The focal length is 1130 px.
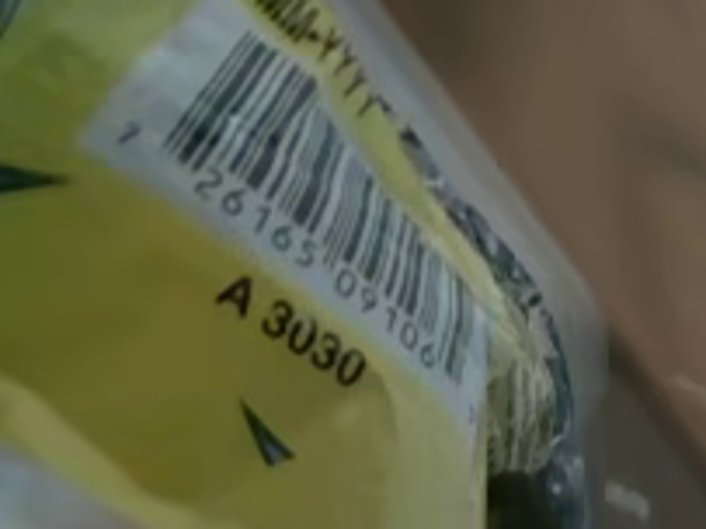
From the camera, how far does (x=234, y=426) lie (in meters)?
0.07

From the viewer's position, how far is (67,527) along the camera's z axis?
0.27 metres

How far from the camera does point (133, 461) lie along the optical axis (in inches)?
2.54

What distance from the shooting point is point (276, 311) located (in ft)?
0.23

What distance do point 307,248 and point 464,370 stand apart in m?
0.01

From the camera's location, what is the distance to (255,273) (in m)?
0.07

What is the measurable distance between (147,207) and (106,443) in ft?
0.04

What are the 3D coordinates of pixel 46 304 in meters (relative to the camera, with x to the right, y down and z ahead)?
(-0.017, 0.002, 0.064)

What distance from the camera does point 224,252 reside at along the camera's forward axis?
0.07 m

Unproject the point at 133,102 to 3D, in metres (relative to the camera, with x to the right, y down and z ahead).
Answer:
(-0.013, -0.010, 0.068)

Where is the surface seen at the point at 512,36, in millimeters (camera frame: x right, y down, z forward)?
(43, -62, 299)

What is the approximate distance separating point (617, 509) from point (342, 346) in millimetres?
300

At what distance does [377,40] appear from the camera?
0.918 feet

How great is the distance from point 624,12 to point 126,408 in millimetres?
278

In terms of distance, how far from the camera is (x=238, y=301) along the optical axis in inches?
2.68

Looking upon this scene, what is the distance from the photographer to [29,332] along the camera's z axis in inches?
2.51
